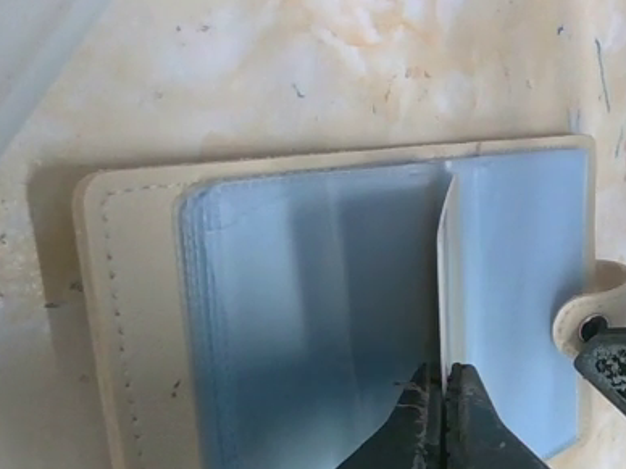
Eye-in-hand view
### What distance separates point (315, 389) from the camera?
143 millimetres.

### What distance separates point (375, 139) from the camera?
157 millimetres.

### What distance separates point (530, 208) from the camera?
186 millimetres.

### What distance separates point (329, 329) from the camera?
144 millimetres.

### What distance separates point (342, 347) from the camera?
147 millimetres.

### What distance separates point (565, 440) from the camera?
208 millimetres.

